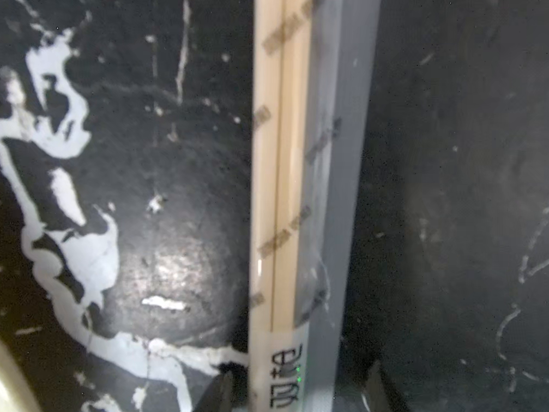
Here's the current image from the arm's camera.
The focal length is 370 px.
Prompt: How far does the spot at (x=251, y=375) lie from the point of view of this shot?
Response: approx. 3.5 in

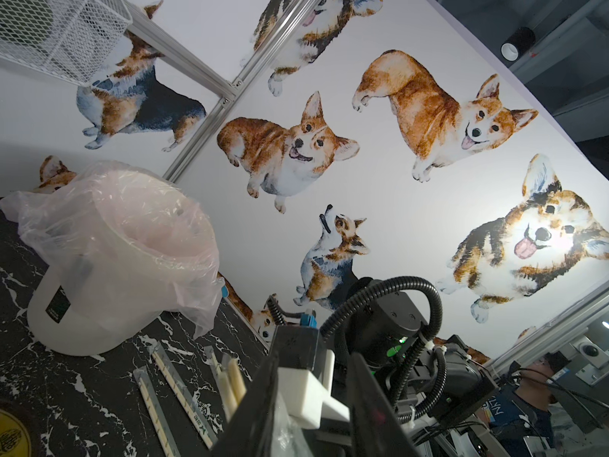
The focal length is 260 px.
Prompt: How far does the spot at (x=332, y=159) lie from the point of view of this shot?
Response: approx. 28.7 in

